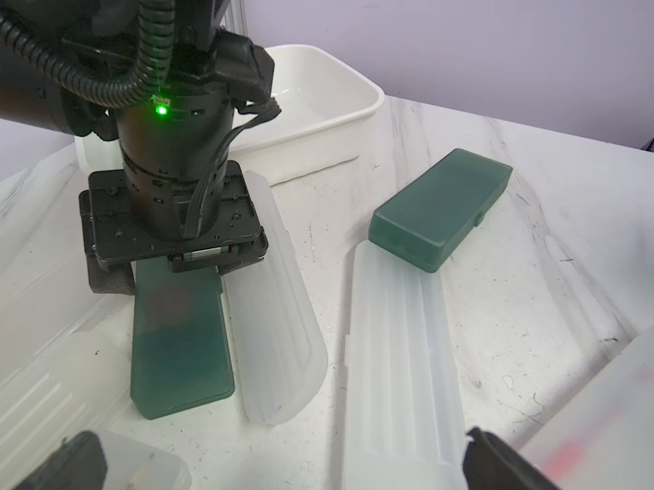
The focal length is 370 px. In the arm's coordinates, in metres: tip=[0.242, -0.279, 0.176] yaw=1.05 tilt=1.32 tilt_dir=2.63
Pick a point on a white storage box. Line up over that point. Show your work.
White storage box: at (318, 133)
Spot straight below the gripper: below the picture
Error right in the picture ~ 0.028 m
Error up in the picture ~ 0.348 m
Picture right, in the arm's axes = (cos(yaw), sin(yaw)) = (cos(1.05), sin(1.05)) = (0.498, 0.867)
Picture up, in the arm's axes = (-sin(yaw), cos(yaw)) = (-0.867, 0.498)
Move = error right * picture right + error up * picture up = 0.028 * (0.498, 0.867) + 0.348 * (-0.867, 0.498) = (-0.288, 0.198) m
New position = tip + move = (0.242, -0.279) + (-0.288, 0.198) = (-0.046, -0.081) m
Distance to move = sqrt((-0.288)**2 + 0.198**2) = 0.349 m
Lined up before moving (within 0.02 m)? 0.349 >= 0.02, so no
